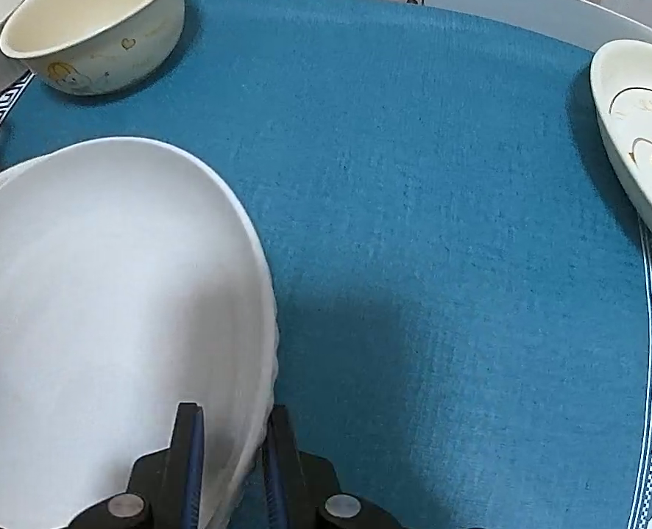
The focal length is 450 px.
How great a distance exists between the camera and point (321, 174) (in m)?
0.201

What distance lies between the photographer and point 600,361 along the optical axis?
161mm

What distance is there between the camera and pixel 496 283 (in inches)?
6.95

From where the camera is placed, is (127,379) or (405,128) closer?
(127,379)

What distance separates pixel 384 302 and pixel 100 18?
0.257 m

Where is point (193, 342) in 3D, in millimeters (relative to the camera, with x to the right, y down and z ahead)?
(-41, 24, 135)

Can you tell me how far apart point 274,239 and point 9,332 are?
0.380 feet

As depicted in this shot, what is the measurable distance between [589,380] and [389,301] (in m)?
0.092

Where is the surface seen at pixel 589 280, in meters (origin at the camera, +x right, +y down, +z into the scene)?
(0.119, 0.004, 0.177)

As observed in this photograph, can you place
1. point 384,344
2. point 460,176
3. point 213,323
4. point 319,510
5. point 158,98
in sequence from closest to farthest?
point 319,510, point 213,323, point 384,344, point 460,176, point 158,98

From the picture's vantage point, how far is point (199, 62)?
9.51 inches

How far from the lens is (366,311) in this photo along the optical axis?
172mm

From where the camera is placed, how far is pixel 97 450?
126mm

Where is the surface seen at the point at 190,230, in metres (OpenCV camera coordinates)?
(-0.043, -0.011, 0.143)

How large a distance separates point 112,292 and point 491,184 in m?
0.166

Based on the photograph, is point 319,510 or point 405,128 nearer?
point 319,510

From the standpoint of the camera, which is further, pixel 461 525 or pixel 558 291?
pixel 558 291

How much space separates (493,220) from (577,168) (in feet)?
0.215

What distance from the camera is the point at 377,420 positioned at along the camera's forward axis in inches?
6.06

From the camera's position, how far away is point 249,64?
0.238 metres

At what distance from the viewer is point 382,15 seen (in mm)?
252

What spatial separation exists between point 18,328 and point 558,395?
21.3 centimetres

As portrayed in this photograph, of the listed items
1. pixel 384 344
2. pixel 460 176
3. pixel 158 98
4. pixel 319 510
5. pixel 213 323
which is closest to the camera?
pixel 319 510
